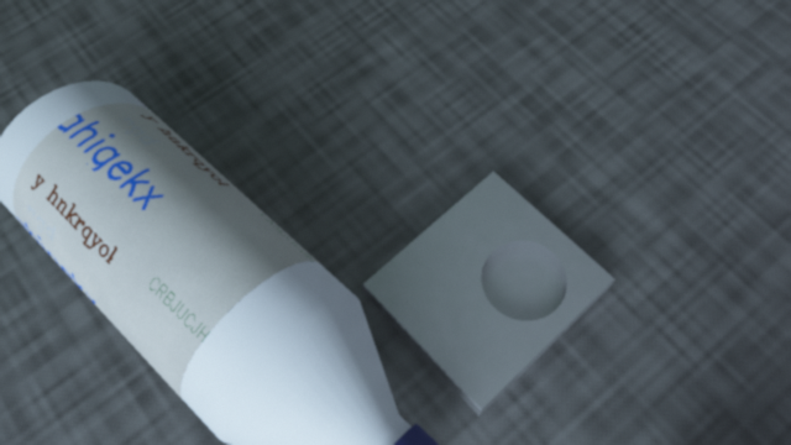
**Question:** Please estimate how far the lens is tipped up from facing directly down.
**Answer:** About 24 deg.

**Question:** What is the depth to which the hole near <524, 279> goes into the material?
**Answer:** About 7 mm.

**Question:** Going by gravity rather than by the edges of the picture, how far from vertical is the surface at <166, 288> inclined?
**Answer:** About 72 deg.

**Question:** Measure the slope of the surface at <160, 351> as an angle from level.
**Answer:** About 53 deg.

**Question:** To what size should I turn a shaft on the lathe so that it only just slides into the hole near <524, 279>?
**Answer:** About 33 mm.

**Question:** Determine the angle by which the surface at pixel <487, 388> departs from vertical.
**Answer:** About 90 deg.

